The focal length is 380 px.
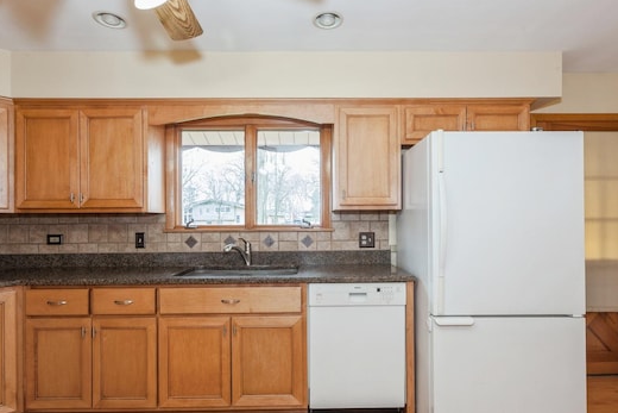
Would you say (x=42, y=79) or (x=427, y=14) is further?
(x=42, y=79)

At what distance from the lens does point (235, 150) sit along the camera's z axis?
293 centimetres

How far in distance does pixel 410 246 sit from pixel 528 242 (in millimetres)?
690

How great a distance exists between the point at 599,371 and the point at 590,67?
235cm

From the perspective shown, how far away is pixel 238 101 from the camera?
259cm

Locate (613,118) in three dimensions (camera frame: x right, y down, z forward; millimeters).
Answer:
(2374, -683, 2957)

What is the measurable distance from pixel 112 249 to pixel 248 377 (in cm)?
143

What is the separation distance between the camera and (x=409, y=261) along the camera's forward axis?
2493 millimetres

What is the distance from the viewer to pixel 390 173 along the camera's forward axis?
2559 millimetres

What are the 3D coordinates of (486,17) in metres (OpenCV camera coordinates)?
(0.99, -1.05, 2.14)

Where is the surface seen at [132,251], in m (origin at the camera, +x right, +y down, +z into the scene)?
(-1.30, 0.34, 2.86)

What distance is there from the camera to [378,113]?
2.57 metres

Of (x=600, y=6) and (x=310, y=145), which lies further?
(x=310, y=145)

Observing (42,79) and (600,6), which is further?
(42,79)

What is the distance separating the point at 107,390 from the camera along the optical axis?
89.2 inches

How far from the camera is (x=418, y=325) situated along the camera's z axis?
2.23 meters

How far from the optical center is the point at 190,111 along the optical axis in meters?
2.62

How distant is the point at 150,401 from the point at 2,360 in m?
0.86

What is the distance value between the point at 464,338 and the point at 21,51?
127 inches

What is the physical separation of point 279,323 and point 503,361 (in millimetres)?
1238

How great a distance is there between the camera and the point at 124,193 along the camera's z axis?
258 centimetres
